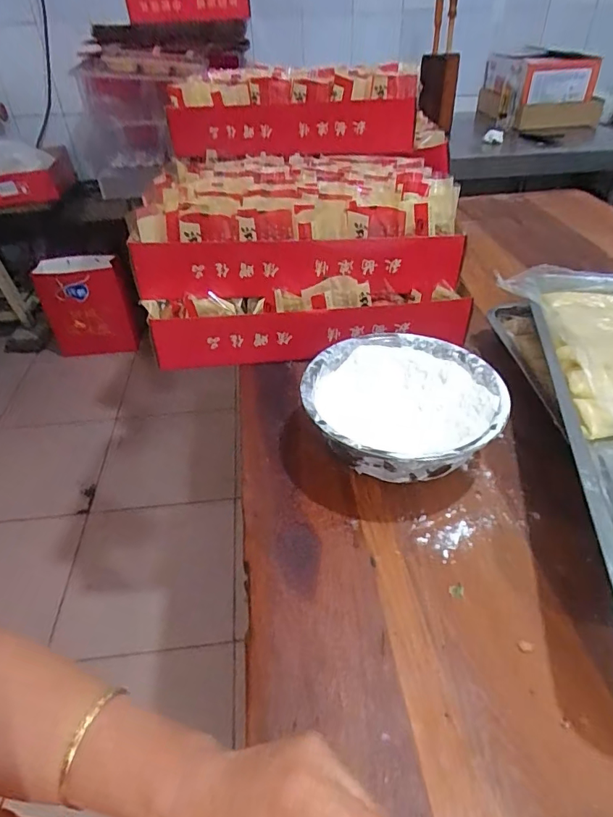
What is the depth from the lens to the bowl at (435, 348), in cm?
57.2
